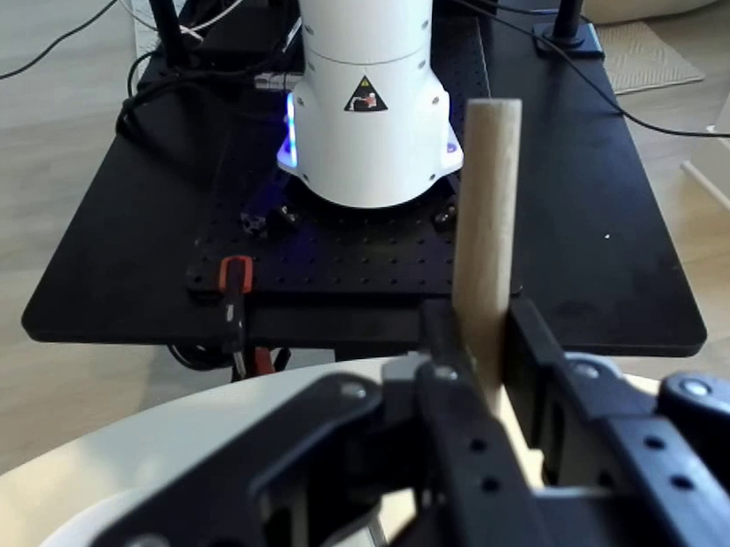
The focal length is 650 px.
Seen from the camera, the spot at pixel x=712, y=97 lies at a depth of 2.227m.
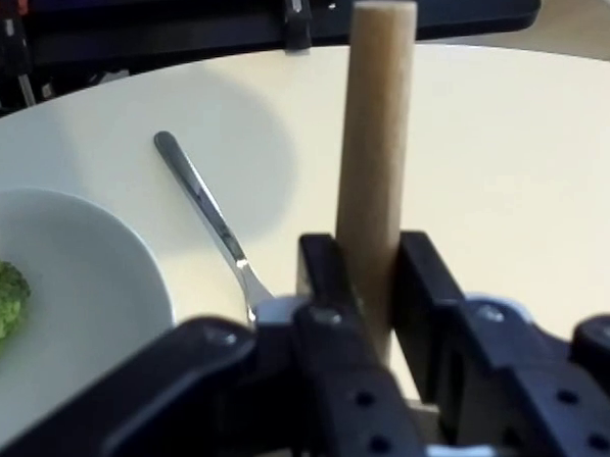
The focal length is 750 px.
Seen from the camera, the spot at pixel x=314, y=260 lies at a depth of 0.156m.
